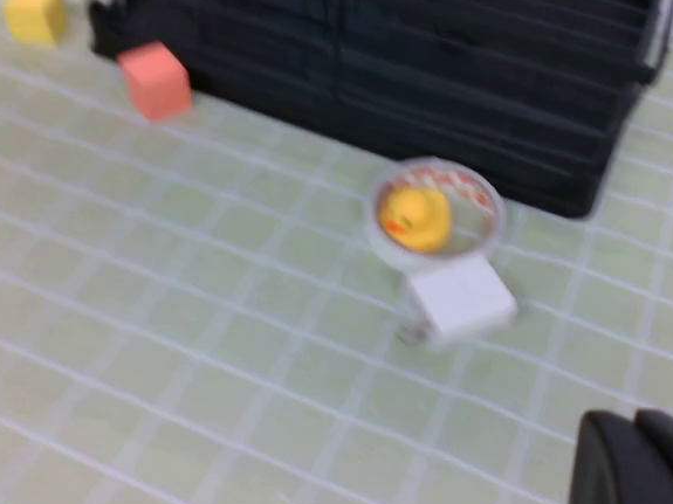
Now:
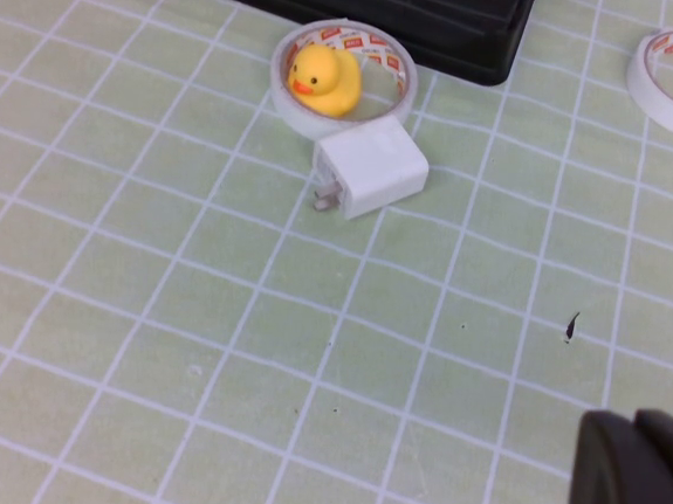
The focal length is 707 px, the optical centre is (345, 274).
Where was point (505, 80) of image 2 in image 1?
[591, 215]
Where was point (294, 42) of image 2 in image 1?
[389, 182]
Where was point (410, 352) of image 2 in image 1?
[492, 491]
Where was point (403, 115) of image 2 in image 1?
[490, 251]
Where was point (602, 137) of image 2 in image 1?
out of view
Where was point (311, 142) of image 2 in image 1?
[402, 274]
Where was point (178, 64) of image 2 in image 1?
[283, 201]
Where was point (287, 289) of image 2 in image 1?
[373, 420]
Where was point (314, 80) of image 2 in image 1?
[407, 221]
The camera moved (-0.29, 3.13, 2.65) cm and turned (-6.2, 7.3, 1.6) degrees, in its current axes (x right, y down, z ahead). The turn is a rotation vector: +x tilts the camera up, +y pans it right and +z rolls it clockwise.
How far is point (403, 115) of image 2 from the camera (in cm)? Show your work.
In image 1: (490, 251)
Lens distortion: small
Corrected for the turn = (490, 251) rotated by (6.2, -7.3, -1.6) degrees = (397, 172)
Shift in y = 172 - 115 = 57 px
Pixels from centre = 172 - 274 = -102 px
Depth = (focal length × move down - pixels from centre × move ahead) / shift = (707 × 3.13 - (-102) × 2.65) / 57 = (2212.91 - (-270.3)) / 57 = 2483.21 / 57 = 43.6 cm
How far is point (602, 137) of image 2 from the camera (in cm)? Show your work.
In image 1: out of view, so can't triangulate
Depth by eye ≈ 47.1 cm
